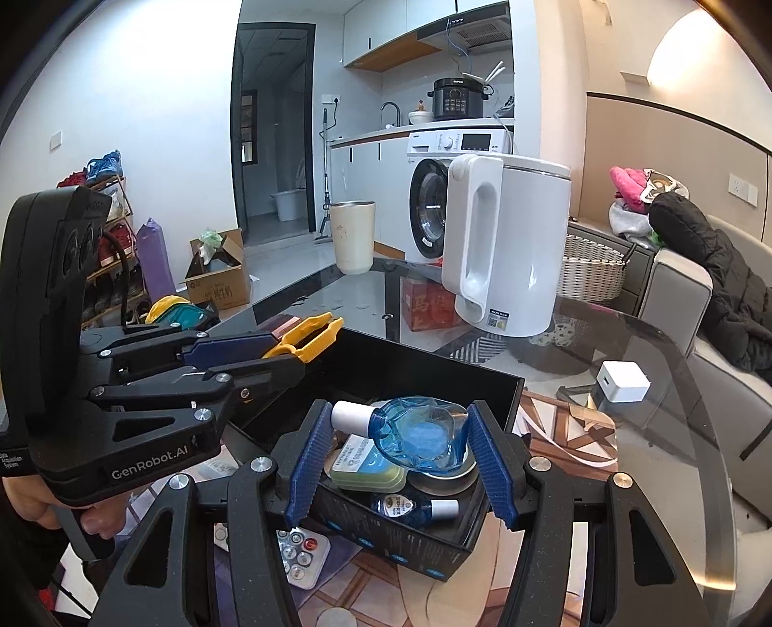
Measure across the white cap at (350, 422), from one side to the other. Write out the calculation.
Real size ≈ 1.2 cm
Edges: (348, 433), (355, 403)
Size in pixels = √((355 - 348)² + (433 - 403)²) = 31 px
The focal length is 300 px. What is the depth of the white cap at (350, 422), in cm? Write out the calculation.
Distance = focal length × real size / size in pixels = 300 × 1.2 / 31 = 11.6 cm
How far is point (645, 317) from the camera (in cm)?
58.2
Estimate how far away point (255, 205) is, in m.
3.737
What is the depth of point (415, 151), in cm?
129.7
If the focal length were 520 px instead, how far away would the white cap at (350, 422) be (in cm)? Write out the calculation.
Distance = focal length × real size / size in pixels = 520 × 1.2 / 31 = 20.1 cm
